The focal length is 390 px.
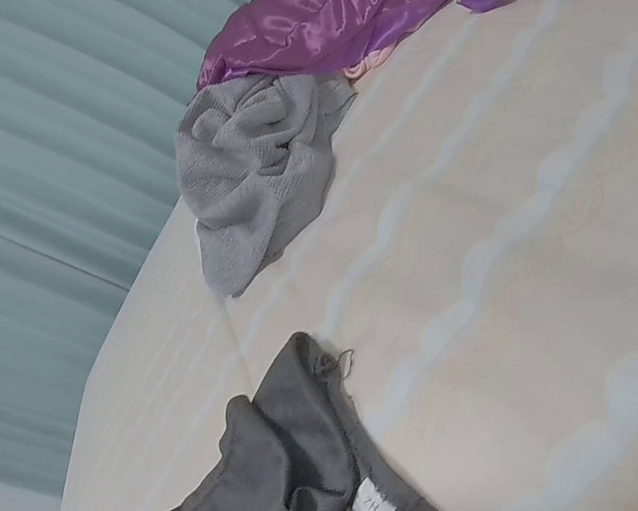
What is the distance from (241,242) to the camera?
335 mm

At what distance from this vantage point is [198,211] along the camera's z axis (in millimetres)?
342

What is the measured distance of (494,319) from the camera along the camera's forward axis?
13.9 centimetres

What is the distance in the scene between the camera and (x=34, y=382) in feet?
5.101

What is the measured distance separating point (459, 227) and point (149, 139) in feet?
4.842

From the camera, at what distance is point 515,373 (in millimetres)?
121

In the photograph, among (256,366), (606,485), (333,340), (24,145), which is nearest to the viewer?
(606,485)

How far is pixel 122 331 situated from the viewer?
97.2 centimetres

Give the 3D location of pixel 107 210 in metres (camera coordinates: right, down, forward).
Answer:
(-0.823, -0.214, 1.447)

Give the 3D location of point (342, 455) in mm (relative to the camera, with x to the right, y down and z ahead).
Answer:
(11, 85, 152)

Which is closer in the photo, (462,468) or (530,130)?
(462,468)

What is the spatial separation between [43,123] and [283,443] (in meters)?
1.579

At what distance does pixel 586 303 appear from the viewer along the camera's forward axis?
0.115 m

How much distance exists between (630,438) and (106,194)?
1648mm

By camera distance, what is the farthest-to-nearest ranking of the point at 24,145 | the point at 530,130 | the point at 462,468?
the point at 24,145 > the point at 530,130 > the point at 462,468

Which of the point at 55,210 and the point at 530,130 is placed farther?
the point at 55,210

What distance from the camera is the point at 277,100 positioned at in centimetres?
34.9

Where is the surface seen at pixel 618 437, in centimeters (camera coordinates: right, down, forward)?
(8.6, 4.4, 8.5)

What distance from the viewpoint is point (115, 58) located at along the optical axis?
126.8 centimetres

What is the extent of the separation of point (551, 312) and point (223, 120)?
0.297 metres

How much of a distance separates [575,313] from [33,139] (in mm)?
1675

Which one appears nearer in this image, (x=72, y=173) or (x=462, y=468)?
(x=462, y=468)

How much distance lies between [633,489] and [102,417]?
34.36 inches
